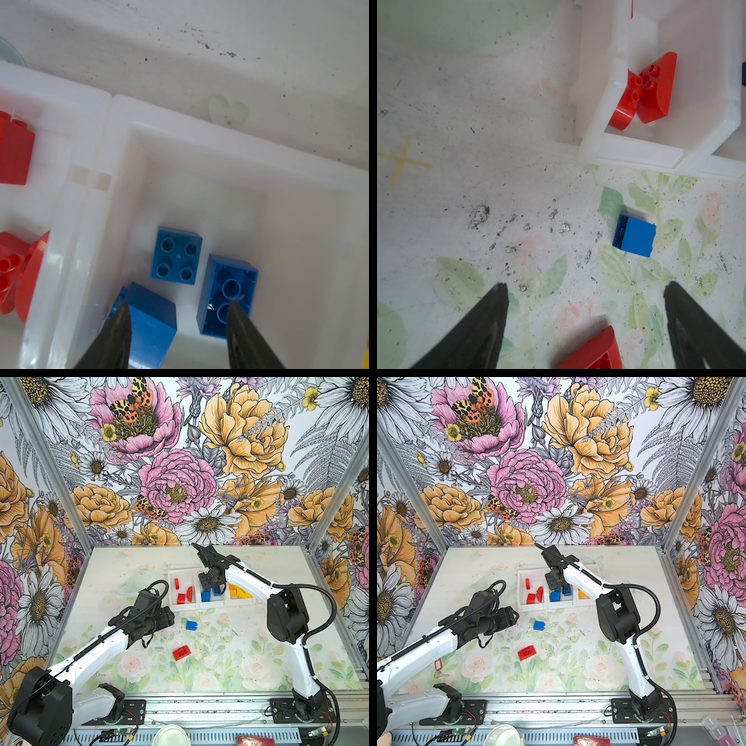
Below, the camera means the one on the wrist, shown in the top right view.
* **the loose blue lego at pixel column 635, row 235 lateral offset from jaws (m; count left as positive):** -0.05
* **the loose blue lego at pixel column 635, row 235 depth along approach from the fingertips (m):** 0.09
